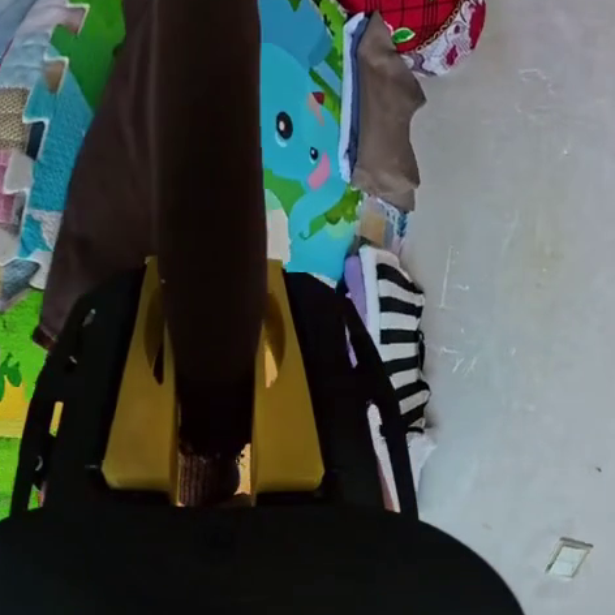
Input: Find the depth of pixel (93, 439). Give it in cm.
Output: About 5.9 cm from the camera.
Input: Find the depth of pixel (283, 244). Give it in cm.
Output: About 61.6 cm from the camera.
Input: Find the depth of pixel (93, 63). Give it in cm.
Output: About 28.7 cm from the camera.
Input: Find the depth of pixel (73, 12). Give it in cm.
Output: About 25.3 cm from the camera.
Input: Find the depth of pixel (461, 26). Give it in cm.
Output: About 77.7 cm from the camera.
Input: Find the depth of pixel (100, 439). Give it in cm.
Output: About 6.0 cm from the camera.
